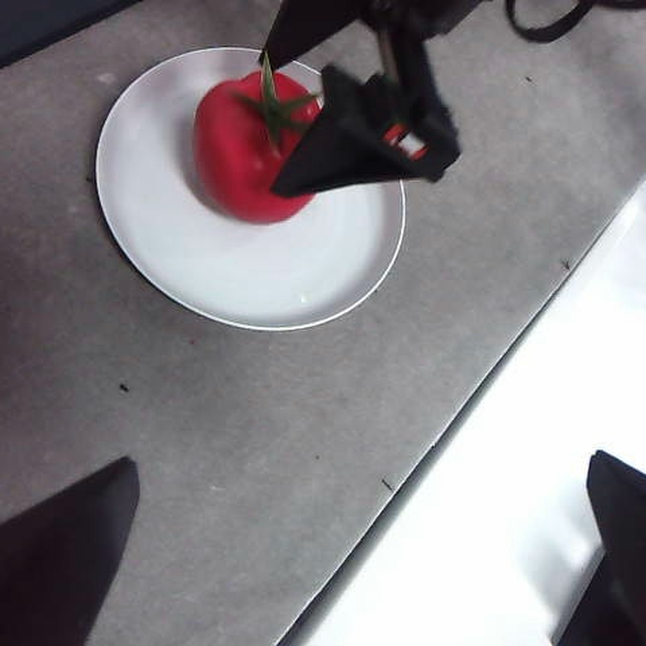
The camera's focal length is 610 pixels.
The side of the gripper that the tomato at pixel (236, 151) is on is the left.
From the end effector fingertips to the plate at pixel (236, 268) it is 26 cm.
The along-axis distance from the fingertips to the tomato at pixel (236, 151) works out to 23 cm.
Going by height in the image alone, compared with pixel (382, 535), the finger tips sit higher.
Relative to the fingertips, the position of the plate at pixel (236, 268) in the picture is higher.
